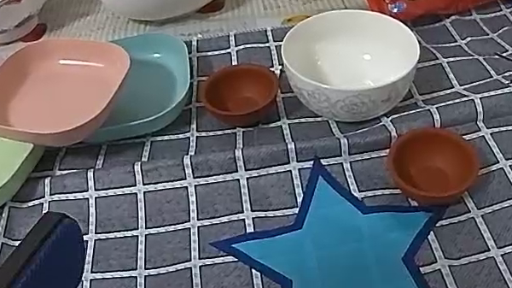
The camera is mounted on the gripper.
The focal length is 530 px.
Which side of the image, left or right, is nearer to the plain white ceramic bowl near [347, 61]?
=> right
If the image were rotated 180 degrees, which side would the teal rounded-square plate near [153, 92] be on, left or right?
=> right
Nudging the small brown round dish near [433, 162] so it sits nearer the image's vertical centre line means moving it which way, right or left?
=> left
